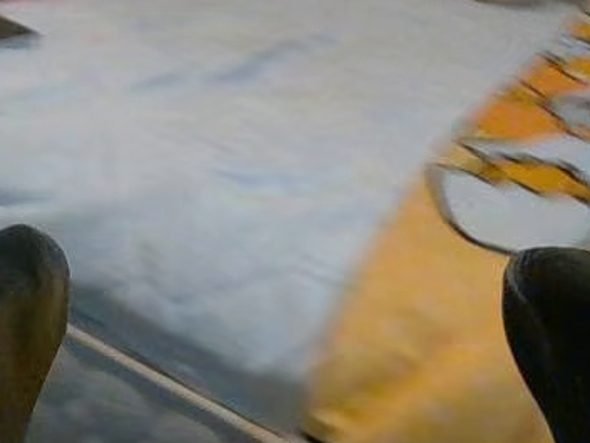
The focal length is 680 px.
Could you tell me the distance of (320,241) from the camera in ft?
1.613

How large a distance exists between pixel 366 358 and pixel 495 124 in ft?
1.217

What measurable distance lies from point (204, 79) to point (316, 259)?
13.59 inches

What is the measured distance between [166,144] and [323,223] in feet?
0.560

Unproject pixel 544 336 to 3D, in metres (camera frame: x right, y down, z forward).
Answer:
(0.034, 0.016, 0.096)

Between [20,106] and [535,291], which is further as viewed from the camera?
[20,106]

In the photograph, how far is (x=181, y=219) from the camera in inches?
19.86

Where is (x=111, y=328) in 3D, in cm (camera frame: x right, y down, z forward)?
(-13.2, 7.7, 47.7)

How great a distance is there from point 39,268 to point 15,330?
12mm

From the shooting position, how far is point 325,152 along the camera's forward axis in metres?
0.608

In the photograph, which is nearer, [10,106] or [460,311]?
[460,311]

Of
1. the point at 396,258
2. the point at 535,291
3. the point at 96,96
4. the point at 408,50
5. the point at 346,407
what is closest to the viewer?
the point at 535,291

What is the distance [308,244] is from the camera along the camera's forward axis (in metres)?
0.489

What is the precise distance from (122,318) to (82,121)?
225 millimetres

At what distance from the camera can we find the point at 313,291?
17.99 inches

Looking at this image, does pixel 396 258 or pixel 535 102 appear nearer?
pixel 396 258

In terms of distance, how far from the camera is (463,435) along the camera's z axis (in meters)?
0.379

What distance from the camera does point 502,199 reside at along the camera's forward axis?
549mm

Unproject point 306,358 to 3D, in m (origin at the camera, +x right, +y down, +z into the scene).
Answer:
(0.006, 0.086, 0.427)

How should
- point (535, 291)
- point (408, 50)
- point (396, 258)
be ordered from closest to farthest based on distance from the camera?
point (535, 291) → point (396, 258) → point (408, 50)

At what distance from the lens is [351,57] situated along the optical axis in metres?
0.878

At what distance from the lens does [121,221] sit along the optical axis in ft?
1.664

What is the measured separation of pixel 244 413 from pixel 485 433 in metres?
0.148
